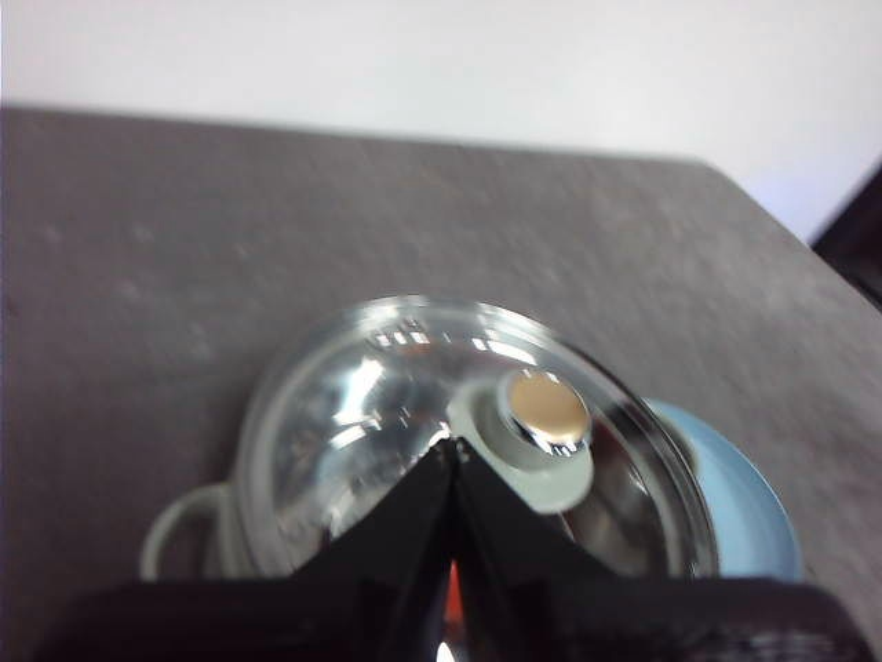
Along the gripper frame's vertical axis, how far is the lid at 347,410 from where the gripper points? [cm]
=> 9.0 centimeters down
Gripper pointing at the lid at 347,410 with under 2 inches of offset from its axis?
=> no
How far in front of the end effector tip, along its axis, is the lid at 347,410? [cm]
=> 19.4 centimeters
